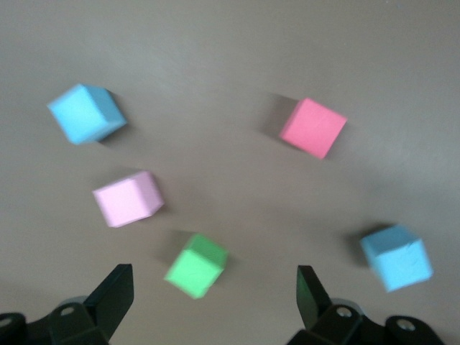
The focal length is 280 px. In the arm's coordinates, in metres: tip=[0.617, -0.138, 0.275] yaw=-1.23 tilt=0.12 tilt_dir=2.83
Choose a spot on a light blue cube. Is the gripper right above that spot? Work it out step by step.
Light blue cube: pixel (85, 111)
Where the gripper would land: (238, 182)
Gap right in the picture ≈ -0.203 m
Gap up in the picture ≈ 0.112 m
Picture right, in the arm's axes = (cos(yaw), sin(yaw)) = (cos(-1.23), sin(-1.23)) = (0.334, -0.942)
Picture up, in the arm's axes = (-sin(yaw), cos(yaw)) = (0.942, 0.334)
Move = gap right × picture right + gap up × picture up = -0.203 × (0.334, -0.942) + 0.112 × (0.942, 0.334) = (0.038, 0.229) m
New position = tip + move = (0.617, -0.138) + (0.038, 0.229) = (0.655, 0.091) m
Distance to move = √(0.038² + 0.229²) = 0.232 m
Lined up (within 0.02 m)? 0.232 ≥ 0.02, so no
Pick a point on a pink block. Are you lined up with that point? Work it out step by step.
Pink block: pixel (313, 126)
Where the gripper would land: (238, 182)
Gap right in the picture ≈ 0.102 m
Gap up in the picture ≈ 0.087 m
Picture right, in the arm's axes = (cos(yaw), sin(yaw)) = (cos(-1.23), sin(-1.23)) = (0.334, -0.942)
Picture up, in the arm's axes = (-sin(yaw), cos(yaw)) = (0.942, 0.334)
Move = gap right × picture right + gap up × picture up = 0.102 × (0.334, -0.942) + 0.087 × (0.942, 0.334) = (0.116, -0.067) m
New position = tip + move = (0.617, -0.138) + (0.116, -0.067) = (0.733, -0.205) m
Distance to move = √(0.116² + (-0.067)²) = 0.134 m
Lined up (within 0.02 m)? 0.134 ≥ 0.02, so no
